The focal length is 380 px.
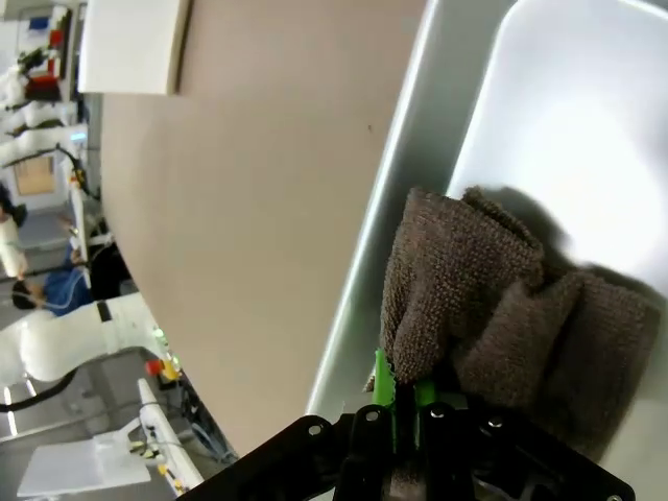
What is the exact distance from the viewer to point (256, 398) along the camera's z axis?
0.309 m

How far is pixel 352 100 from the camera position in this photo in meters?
0.171

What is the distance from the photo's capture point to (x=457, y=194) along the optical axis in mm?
140

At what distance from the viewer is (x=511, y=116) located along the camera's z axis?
0.381 feet

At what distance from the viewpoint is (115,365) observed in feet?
10.529

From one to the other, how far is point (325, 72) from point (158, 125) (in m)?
0.278

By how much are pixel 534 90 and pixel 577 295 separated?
0.229ft

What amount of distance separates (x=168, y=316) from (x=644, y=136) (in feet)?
1.649

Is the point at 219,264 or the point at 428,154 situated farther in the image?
the point at 219,264

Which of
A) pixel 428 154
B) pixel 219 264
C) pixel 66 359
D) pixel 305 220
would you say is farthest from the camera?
pixel 66 359

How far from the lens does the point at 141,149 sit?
44.1 cm

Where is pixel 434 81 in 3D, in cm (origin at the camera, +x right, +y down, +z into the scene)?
(3.7, -6.2, 11.8)

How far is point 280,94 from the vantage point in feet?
0.686

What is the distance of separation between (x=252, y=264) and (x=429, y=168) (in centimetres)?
16.5

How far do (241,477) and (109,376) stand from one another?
384.1 cm

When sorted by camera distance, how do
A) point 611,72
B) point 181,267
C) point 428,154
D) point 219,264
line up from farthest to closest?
point 181,267, point 219,264, point 428,154, point 611,72

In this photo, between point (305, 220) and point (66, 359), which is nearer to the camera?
point (305, 220)

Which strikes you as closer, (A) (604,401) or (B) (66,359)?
(A) (604,401)

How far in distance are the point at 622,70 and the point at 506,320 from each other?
0.295ft

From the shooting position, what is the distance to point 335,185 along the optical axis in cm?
19.0

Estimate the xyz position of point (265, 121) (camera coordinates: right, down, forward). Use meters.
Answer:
(-0.039, -0.087, 0.225)

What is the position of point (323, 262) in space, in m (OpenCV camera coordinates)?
(-0.003, 0.000, 0.209)

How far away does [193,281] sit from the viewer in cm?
36.4
